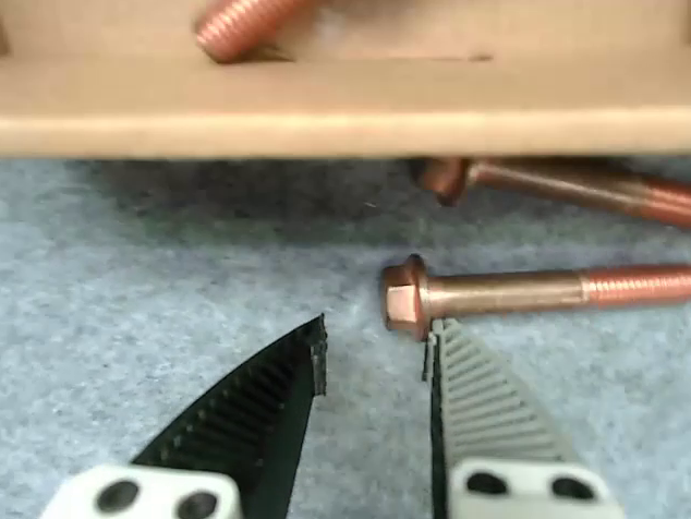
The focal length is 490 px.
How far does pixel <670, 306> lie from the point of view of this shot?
12.3 cm
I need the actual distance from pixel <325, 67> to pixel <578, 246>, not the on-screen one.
7.2 cm
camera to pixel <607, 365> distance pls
13.2 cm
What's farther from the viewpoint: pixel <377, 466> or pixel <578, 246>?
pixel <377, 466>
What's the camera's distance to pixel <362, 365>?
13.5 cm
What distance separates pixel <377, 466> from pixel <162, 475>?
9.1 cm
